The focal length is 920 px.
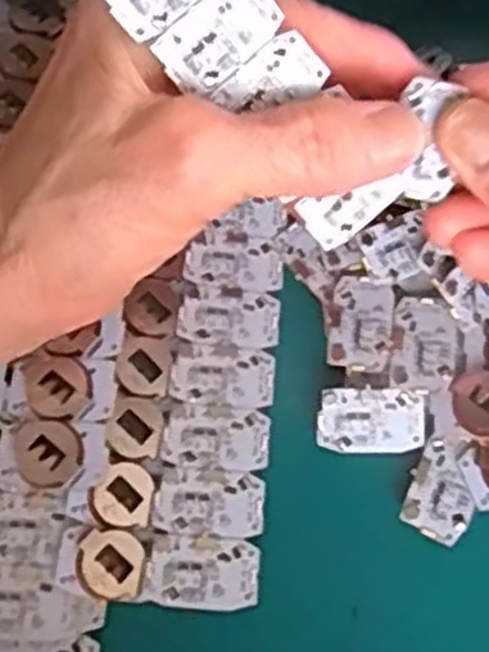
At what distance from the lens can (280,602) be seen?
26.4 cm

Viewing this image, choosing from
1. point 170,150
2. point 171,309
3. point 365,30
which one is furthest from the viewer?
point 171,309

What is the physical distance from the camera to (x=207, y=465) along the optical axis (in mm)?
270

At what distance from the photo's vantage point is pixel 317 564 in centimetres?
26.5

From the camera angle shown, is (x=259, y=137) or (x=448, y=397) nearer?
(x=259, y=137)

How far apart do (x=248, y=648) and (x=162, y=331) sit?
0.301ft

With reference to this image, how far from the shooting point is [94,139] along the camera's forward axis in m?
0.206

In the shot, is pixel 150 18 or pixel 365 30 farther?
pixel 365 30

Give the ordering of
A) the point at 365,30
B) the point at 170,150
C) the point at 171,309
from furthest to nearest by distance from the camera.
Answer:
the point at 171,309, the point at 365,30, the point at 170,150

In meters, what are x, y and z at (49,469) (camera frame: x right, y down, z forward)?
(-0.052, 0.038, 0.260)

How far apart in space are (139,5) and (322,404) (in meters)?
0.124

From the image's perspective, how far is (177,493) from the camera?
26.7 cm

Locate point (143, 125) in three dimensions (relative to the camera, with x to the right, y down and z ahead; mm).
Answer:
(-22, -45, 203)

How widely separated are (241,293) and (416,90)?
0.291 ft

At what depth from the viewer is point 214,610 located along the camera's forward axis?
0.850 feet

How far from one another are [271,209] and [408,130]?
8.3 centimetres

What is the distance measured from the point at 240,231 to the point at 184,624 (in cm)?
11.5

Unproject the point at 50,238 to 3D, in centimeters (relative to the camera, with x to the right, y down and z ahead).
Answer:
(-4.3, -2.0, 21.0)

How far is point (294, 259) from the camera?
0.944 feet

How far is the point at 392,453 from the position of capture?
0.266m

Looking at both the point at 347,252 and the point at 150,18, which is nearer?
the point at 150,18

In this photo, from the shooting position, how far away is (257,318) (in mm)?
283

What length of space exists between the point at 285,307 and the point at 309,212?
5.4 cm
